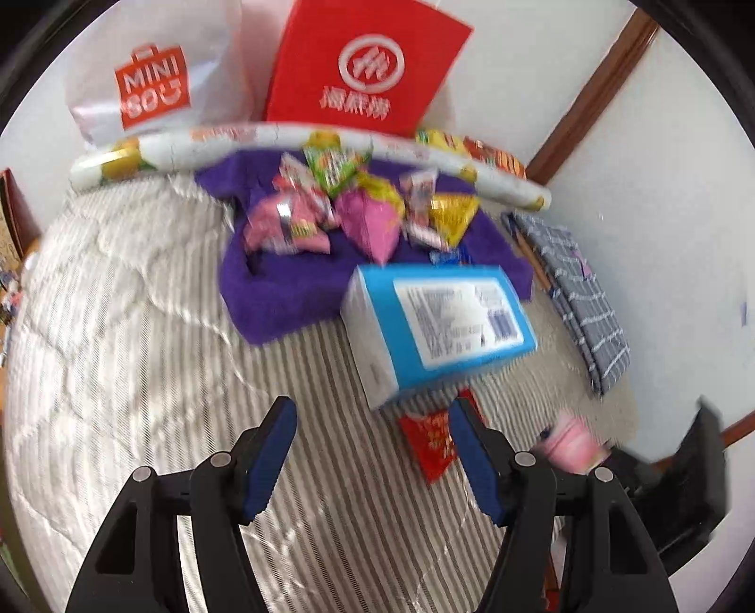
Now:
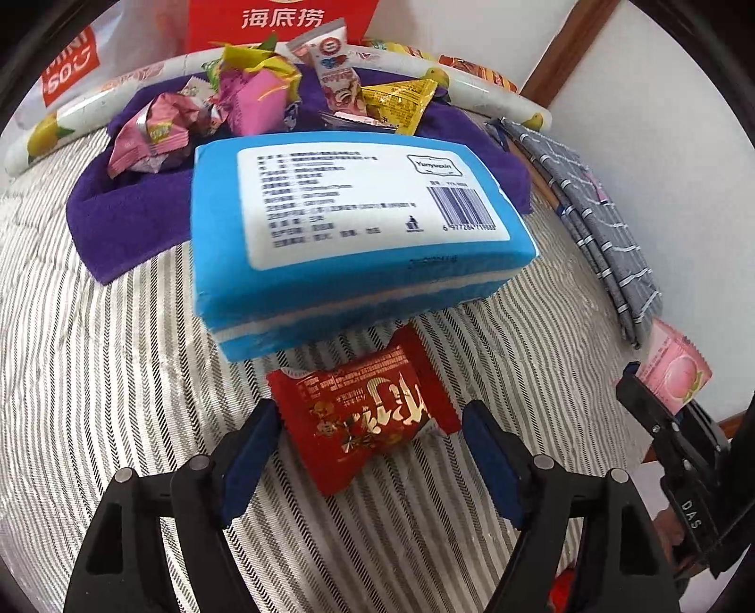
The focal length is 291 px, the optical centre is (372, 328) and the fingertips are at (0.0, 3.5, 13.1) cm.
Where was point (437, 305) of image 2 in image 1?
[476, 373]
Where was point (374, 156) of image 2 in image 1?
[460, 291]
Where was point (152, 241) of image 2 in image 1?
[297, 318]
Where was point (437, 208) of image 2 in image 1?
[492, 328]
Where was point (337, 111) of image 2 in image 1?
[413, 224]
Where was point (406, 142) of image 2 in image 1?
[471, 274]
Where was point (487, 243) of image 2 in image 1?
[513, 346]
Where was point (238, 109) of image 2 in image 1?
[365, 228]
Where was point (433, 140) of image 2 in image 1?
[482, 266]
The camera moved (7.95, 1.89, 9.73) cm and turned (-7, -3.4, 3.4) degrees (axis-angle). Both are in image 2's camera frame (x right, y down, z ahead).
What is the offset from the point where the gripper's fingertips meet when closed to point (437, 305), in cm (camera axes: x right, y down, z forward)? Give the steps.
Same point in image 1: (476, 373)
Lens distortion: too large to triangulate
Depth by eye ≈ 15.3 cm
Right of the camera = (x - centre x) · depth / focal length = (437 - 372) · 15.3 / 291 = 3.4 cm
Down from the camera = (y - centre y) · depth / focal length = (305 - 328) · 15.3 / 291 = -1.2 cm
From the fingertips = (right, down, depth) - fingertips = (3.4, -1.2, 15.3) - (0.0, 3.5, 13.1) = (3.4, -4.7, 2.2) cm
Between the fingers? no
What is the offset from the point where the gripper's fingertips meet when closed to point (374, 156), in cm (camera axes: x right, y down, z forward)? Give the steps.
Same point in image 1: (460, 291)
Lens distortion: significant, but it mostly cancels in the depth
Corrected for the turn = (460, 291) rotated by (7, 3.4, -3.4) degrees = (478, 247)
Disparity in x = 478 - 374 = 104 px
Pixels from centre = 478 - 372 = 106 px
Depth = (focal length · move right - pixels from centre · move ahead) / disparity = (291 · 7.95 - 106 · 9.73) / 104 = (2313.45 - 1031.38) / 104 = 1282.07 / 104 = 12.3 cm
Right of the camera ≈ 0.1 cm
Down from the camera ≈ -8.3 cm
From the fingertips = (right, down, depth) - fingertips = (0.1, -8.3, 12.3) - (0.0, 3.5, 13.1) = (0.1, -11.8, -0.8) cm
Between the fingers? no
